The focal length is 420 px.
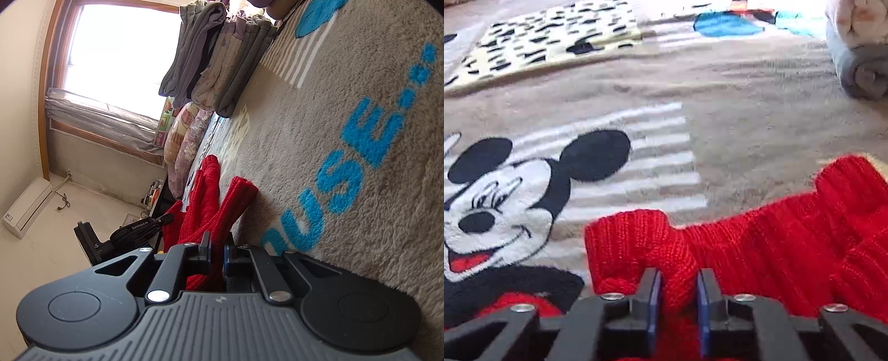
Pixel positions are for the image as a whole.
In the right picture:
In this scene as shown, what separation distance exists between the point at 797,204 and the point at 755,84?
0.173m

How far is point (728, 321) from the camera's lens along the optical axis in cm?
10.1

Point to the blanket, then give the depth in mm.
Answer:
(733,90), 355 mm

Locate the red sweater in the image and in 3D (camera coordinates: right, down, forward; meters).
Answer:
(817, 258), at (0.071, 0.037, 0.185)

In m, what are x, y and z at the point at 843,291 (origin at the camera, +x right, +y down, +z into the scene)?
(0.076, 0.048, 0.164)

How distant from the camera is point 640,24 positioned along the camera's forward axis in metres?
0.538

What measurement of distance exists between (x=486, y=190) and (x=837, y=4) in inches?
12.38

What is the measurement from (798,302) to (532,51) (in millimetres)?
484

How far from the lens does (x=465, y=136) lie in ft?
1.186

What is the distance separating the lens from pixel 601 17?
0.611 metres

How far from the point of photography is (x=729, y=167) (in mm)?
276

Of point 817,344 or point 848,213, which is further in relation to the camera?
point 848,213

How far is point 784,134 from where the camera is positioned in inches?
11.77

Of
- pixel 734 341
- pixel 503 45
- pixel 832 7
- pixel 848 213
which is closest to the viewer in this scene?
pixel 734 341

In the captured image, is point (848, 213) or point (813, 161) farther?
point (813, 161)

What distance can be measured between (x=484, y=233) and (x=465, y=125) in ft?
0.570

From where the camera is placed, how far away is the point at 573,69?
441mm

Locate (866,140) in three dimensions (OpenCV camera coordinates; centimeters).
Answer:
(15.0, -3.0, 28.5)

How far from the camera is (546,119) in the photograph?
1.180ft
